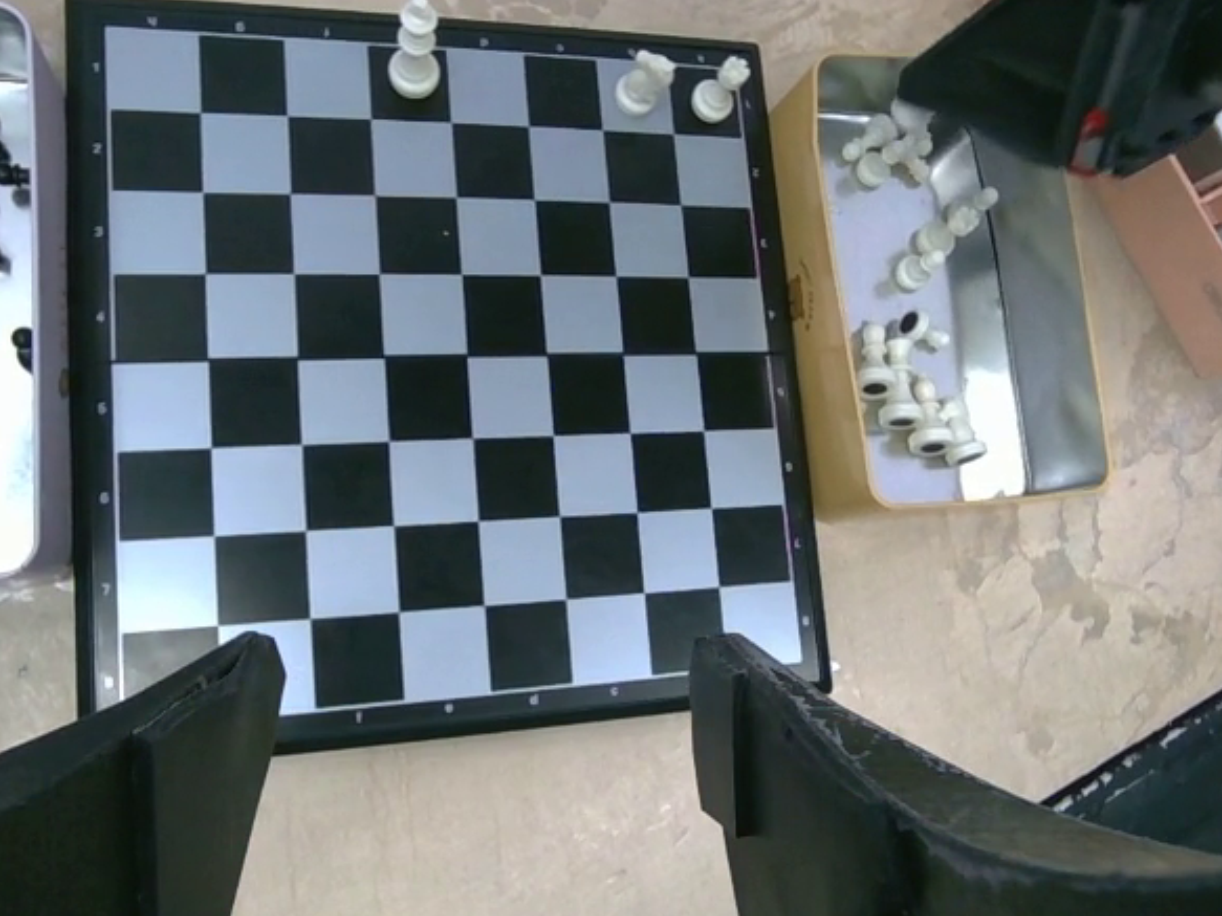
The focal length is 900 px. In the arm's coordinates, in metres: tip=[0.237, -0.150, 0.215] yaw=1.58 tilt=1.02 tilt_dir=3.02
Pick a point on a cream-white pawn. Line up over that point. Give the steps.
Cream-white pawn: at (927, 441)
Spot straight below the gripper: (410, 658)
Offset right in the image ≈ 0.218 m
Offset up in the image ≈ 0.094 m
Image right, in the arm's axes = (cos(yaw), sin(yaw)) = (cos(1.58), sin(1.58)) = (-0.009, 1.000)
Image up, in the arm's axes = (-sin(yaw), cos(yaw)) = (-1.000, -0.009)
Move = offset right × image right + offset up × image up = 0.218 × (-0.009, 1.000) + 0.094 × (-1.000, -0.009) = (-0.096, 0.217) m
New position = tip + move = (0.237, -0.150) + (-0.096, 0.217) = (0.141, 0.067) m
Distance to move = √((-0.096)² + 0.217²) = 0.237 m
Lined up before the move (within 0.02 m)? 0.237 ≥ 0.02, so no
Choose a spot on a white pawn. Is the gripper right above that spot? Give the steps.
White pawn: at (711, 95)
Spot straight below the gripper: (410, 658)
Offset right in the image ≈ 0.117 m
Offset up in the image ≈ 0.234 m
Image right, in the arm's axes = (cos(yaw), sin(yaw)) = (cos(1.58), sin(1.58)) = (-0.009, 1.000)
Image up, in the arm's axes = (-sin(yaw), cos(yaw)) = (-1.000, -0.009)
Move = offset right × image right + offset up × image up = 0.117 × (-0.009, 1.000) + 0.234 × (-1.000, -0.009) = (-0.235, 0.115) m
New position = tip + move = (0.237, -0.150) + (-0.235, 0.115) = (0.002, -0.035) m
Distance to move = √((-0.235)² + 0.115²) = 0.262 m
Lined up (within 0.02 m)? 0.262 ≥ 0.02, so no
